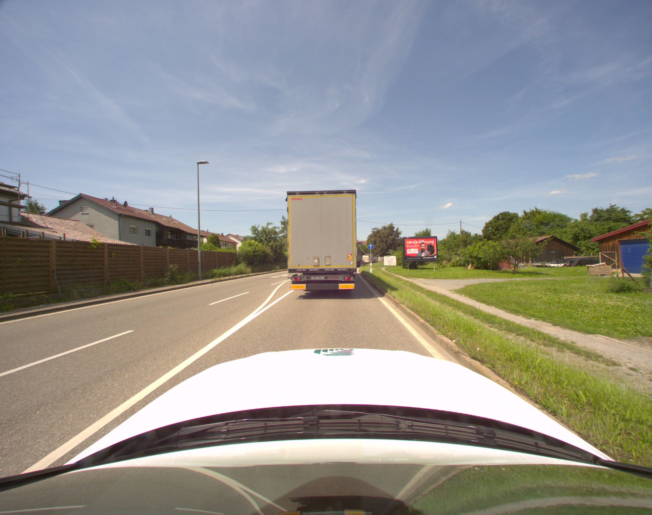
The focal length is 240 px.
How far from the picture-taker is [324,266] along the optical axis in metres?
8.94

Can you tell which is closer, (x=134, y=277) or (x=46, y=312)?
(x=46, y=312)

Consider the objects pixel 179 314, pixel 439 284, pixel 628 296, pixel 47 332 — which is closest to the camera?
pixel 47 332

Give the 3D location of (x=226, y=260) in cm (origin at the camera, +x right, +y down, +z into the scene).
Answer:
(-921, 43, 2155)

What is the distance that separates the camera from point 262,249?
2673cm

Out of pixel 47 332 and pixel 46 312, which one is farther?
pixel 46 312

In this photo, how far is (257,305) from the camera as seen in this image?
7.83 m

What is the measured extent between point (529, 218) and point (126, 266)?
67419 millimetres

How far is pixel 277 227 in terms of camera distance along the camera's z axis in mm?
33093

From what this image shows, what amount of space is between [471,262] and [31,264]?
120 ft

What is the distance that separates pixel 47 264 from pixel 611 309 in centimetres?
1849

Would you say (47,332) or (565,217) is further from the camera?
(565,217)

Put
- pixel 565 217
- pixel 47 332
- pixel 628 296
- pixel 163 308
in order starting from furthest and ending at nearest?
pixel 565 217 > pixel 628 296 > pixel 163 308 > pixel 47 332

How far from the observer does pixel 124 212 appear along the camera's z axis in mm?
33340

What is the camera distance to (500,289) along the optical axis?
41.3 ft

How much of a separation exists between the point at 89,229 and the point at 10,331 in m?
28.9

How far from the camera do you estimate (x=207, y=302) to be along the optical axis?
8.77 m

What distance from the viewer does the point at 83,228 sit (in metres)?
26.0

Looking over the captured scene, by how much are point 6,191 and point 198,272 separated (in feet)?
58.0

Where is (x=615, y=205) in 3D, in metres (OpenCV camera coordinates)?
(57.86, -10.19, 49.59)

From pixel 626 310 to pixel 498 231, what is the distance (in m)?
62.4

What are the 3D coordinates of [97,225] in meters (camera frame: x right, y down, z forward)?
(-29.88, -3.87, 31.26)

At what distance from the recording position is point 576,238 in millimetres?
39410
